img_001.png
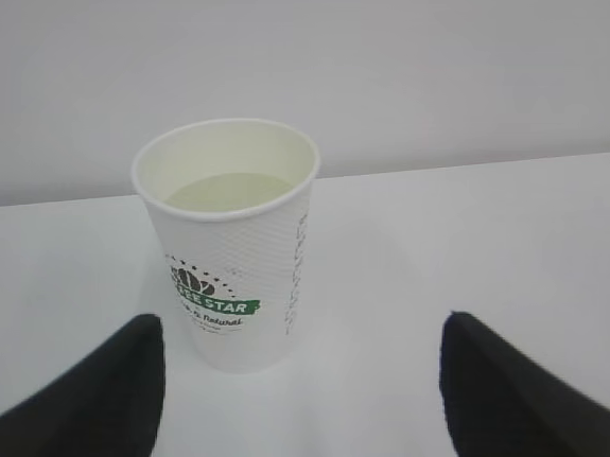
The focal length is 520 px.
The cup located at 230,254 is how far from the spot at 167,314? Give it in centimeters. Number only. 12.0
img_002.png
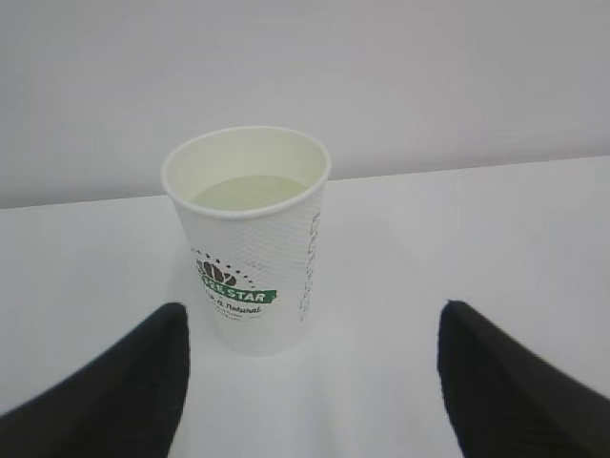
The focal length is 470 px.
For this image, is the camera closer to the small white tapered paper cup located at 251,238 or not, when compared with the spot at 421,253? Yes.
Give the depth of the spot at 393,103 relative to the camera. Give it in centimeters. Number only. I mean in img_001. 41.8
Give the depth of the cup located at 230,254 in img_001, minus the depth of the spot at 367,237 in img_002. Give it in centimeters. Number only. -15.4
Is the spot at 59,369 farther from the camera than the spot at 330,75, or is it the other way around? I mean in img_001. spot at 330,75
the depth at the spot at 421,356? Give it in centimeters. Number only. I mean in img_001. 28.9
